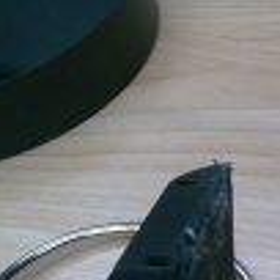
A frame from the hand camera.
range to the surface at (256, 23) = 262 mm
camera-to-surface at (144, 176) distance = 214 mm
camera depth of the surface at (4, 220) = 216 mm
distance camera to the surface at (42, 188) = 223 mm
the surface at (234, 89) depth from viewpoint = 235 mm
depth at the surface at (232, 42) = 256 mm
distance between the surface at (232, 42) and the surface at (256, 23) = 16 mm
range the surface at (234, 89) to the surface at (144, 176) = 52 mm
